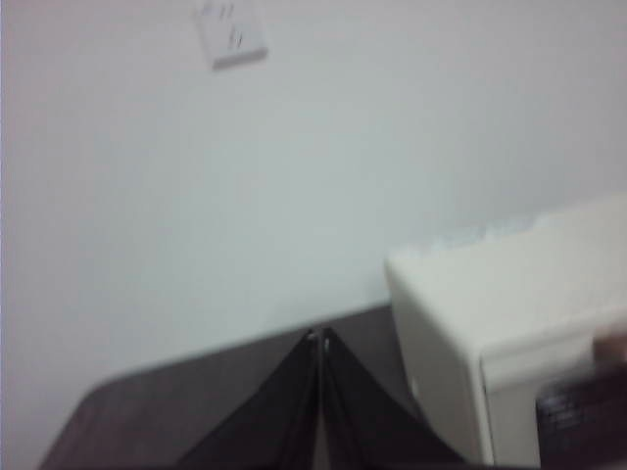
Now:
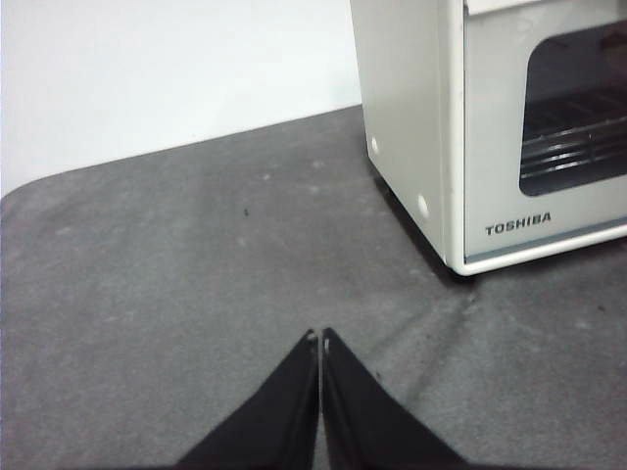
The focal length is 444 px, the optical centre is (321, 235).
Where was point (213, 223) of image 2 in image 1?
hidden
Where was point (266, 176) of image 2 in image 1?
hidden
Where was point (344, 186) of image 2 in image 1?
hidden
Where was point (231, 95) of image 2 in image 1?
[278, 299]
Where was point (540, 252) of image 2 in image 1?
out of view
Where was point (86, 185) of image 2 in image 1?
[153, 391]
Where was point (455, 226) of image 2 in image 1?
out of view
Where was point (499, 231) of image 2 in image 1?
out of view
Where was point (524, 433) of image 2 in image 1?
out of view
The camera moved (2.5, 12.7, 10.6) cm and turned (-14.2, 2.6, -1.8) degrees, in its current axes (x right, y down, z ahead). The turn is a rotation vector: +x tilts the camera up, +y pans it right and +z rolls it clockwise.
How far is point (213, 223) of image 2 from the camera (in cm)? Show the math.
In image 1: hidden, so can't triangulate
Depth ≈ 45.8 cm
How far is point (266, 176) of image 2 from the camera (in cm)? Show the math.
In image 1: hidden, so can't triangulate
Depth ≈ 53.5 cm
